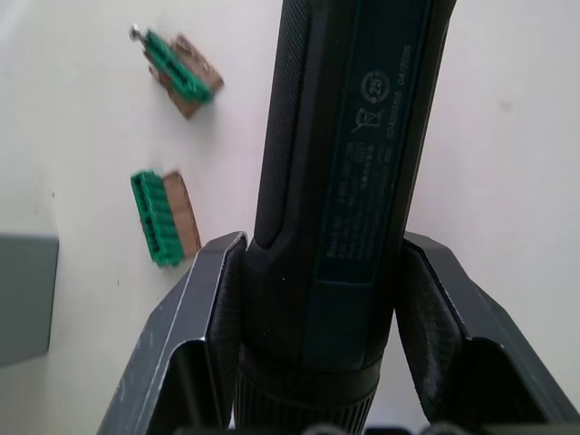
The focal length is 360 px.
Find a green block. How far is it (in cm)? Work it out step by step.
Pixel: (158, 224)
Opposite edges: (143, 171), (169, 264)
Size in the image = sqrt((169 - 143)^2 + (264 - 171)^2) = 97 px
Real size: about 4.7 cm
Depth = focal length * real size / size in the image = 360 * 4.7 / 97 = 17.4 cm
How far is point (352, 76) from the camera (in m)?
0.064
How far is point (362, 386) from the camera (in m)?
0.080
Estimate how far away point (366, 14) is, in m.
0.062
